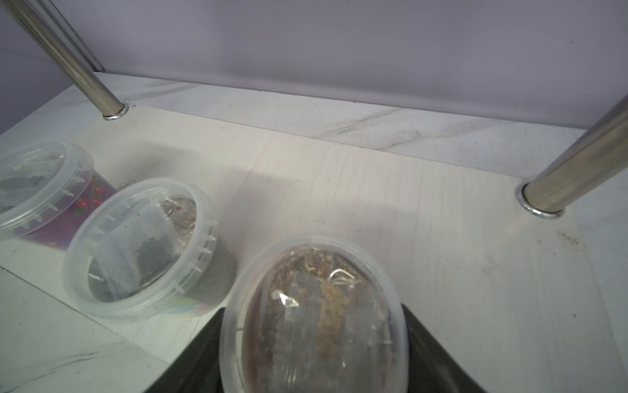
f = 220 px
### Tell me if the seed container at pixel column 314, row 307 is farther away than point column 84, row 341.
No

### Tell me if point column 415, row 283 is farther away than point column 461, row 147.
No

### Tell me if point column 479, row 194 is farther away than point column 186, row 127.
No

### Tell me if point column 99, row 253 is farther away than point column 253, row 223.
No

### Compute the norm of the vector from point column 84, row 341 to the seed container at pixel column 314, row 307. (in cm) Reply in plain English.
It comes to 25.7 cm.

